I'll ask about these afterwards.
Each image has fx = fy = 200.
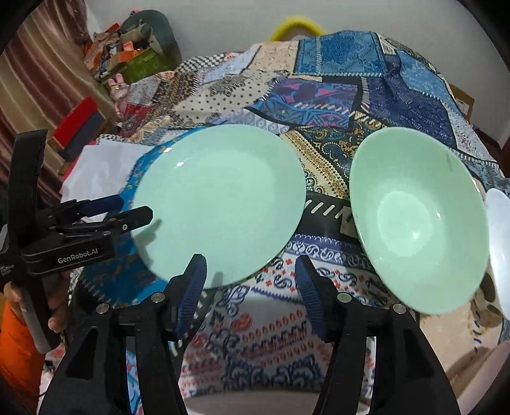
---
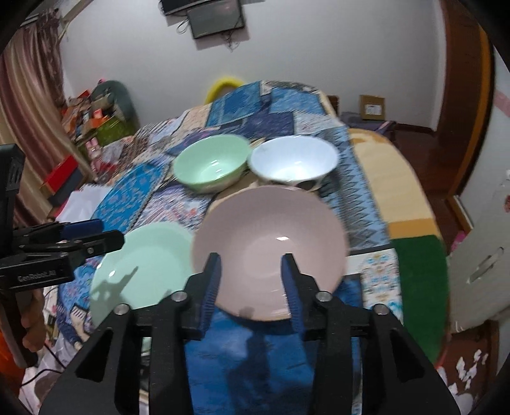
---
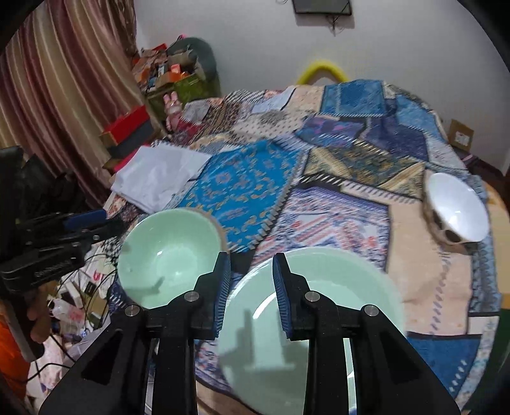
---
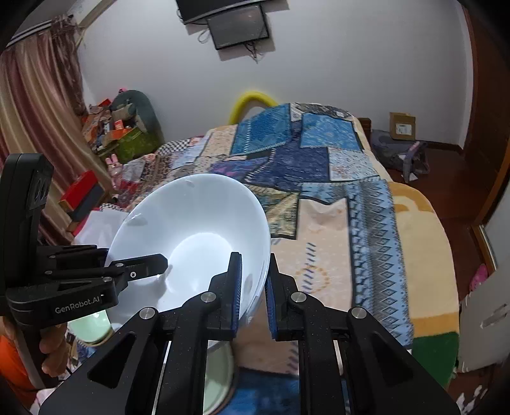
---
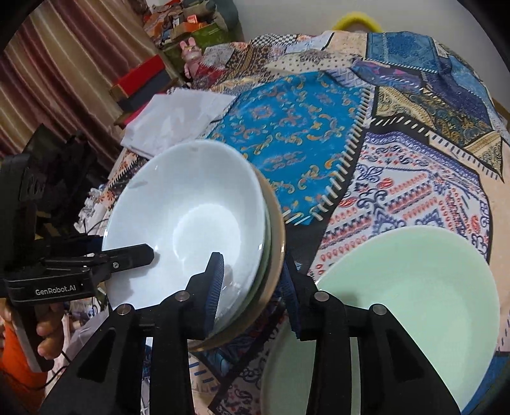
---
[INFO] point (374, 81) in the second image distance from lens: 114 centimetres
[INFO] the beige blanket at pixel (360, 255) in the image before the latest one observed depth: 27 centimetres
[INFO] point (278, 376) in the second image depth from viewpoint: 14 centimetres
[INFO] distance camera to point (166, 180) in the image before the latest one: 67 centimetres
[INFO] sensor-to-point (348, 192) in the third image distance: 28 centimetres
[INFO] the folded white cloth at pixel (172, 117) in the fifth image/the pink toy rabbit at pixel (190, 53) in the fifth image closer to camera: The folded white cloth
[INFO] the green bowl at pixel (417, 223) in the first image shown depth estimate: 13 centimetres
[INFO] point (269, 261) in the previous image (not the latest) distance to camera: 10 centimetres
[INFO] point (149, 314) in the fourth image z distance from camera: 7 centimetres
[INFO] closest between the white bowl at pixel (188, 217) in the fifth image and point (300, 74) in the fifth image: The white bowl at pixel (188, 217) in the fifth image
